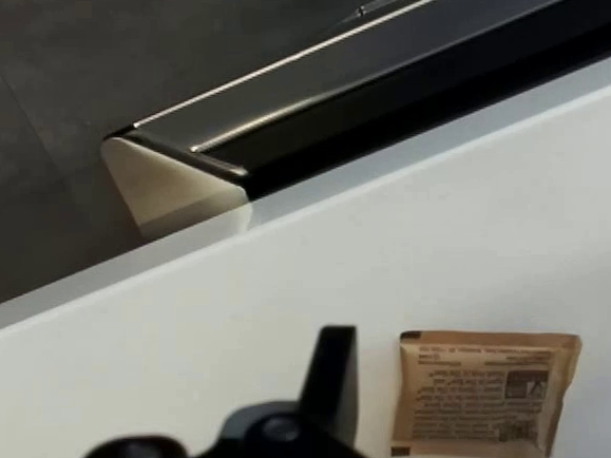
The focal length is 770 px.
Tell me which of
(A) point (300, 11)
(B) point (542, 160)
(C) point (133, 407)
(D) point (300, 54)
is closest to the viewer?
(B) point (542, 160)

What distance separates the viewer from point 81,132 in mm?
1239

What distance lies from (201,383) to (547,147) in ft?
0.459

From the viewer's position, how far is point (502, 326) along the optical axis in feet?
0.828

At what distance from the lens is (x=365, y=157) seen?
0.897 ft

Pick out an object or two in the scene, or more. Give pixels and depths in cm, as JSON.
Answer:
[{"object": "brown sachet", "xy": [484, 394], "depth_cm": 24.8}]

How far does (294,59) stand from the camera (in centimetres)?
30.1

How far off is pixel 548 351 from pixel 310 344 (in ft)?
0.260

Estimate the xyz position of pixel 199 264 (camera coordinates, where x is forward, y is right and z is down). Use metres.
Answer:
(0.258, -0.033, 0.012)

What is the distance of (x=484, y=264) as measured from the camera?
247mm

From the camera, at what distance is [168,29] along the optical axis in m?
1.178

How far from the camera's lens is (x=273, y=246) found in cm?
25.3

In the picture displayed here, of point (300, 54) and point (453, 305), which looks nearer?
point (453, 305)

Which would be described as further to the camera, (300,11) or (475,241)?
(300,11)

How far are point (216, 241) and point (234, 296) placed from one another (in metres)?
0.019

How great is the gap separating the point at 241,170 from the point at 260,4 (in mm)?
900

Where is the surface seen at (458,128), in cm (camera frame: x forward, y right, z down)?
(25.2, 5.0, -3.3)

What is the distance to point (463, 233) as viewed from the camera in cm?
24.5
